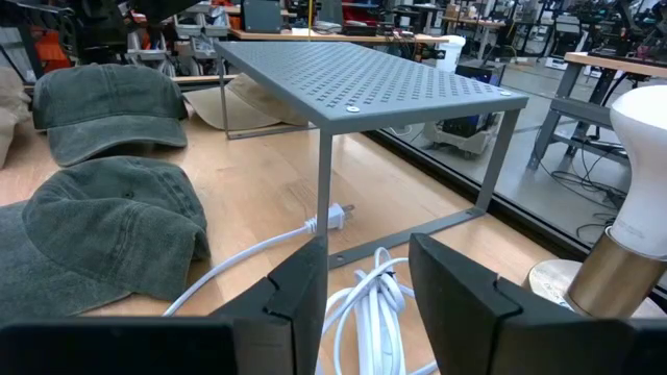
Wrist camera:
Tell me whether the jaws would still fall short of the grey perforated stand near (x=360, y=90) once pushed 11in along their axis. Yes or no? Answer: no
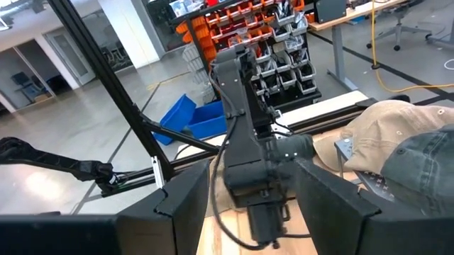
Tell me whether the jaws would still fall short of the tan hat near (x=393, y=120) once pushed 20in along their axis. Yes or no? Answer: no
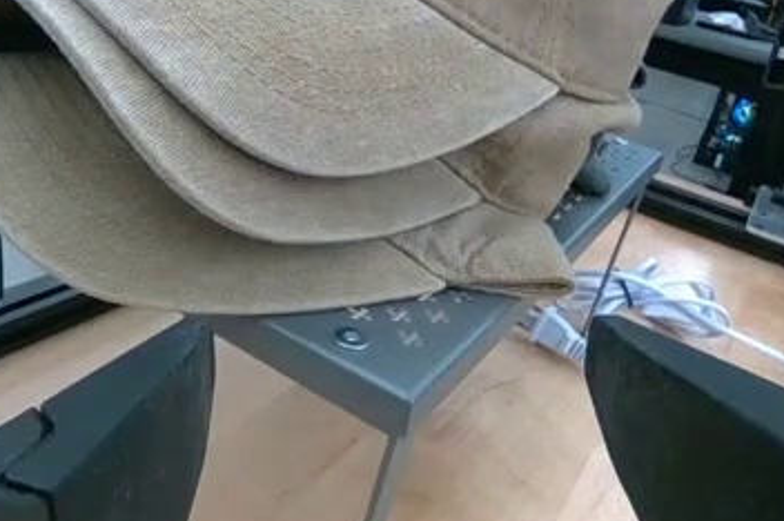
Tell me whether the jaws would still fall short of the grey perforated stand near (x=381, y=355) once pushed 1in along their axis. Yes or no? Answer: yes
